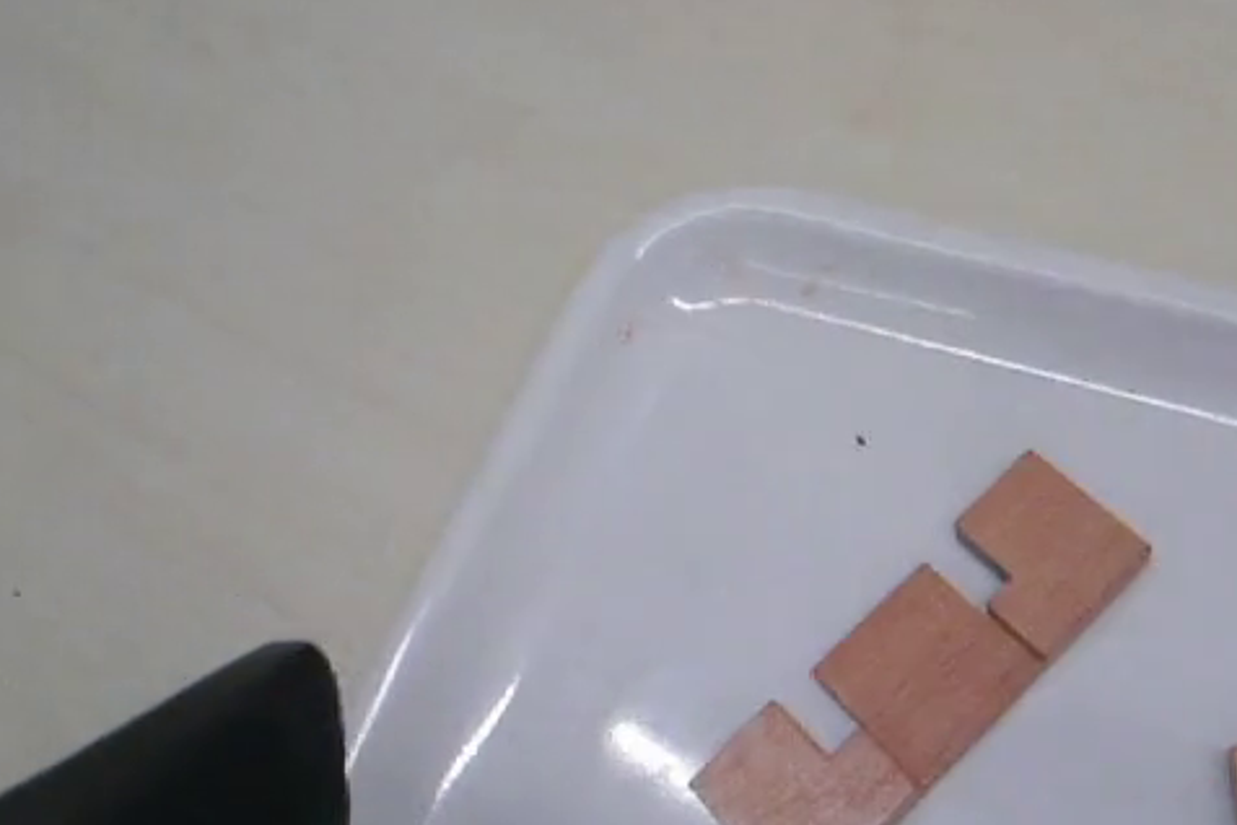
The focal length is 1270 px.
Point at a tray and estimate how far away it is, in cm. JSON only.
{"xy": [735, 268], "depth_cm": 24.0}
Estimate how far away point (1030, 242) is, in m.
0.237
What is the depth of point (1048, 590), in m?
0.202
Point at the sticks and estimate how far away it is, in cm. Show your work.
Position in the image: (927, 675)
Edge pixels: (866, 733), (987, 611)
Span in the image = sqrt((987 - 866)^2 + (733 - 611)^2) = 172 px
True span: about 2.7 cm
Depth = focal length * true span / span in the image = 1270 * 2.7 / 172 = 19.9 cm
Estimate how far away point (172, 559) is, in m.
0.235
